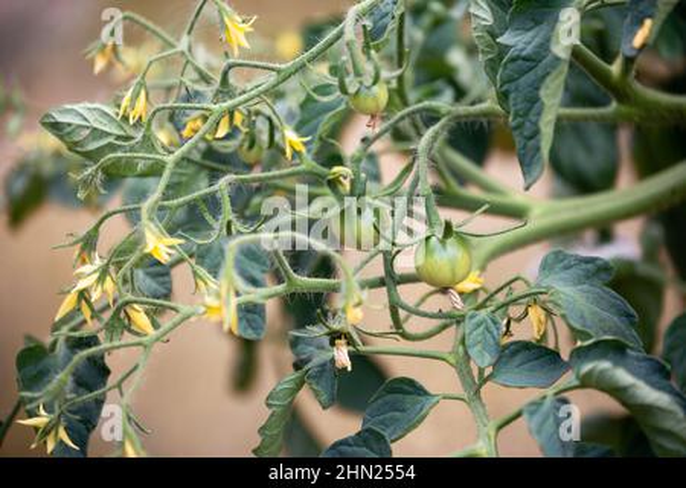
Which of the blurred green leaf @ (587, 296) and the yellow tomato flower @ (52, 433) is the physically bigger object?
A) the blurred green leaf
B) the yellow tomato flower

A)

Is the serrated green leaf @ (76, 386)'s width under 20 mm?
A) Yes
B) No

B)

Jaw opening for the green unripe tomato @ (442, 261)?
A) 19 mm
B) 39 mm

A)

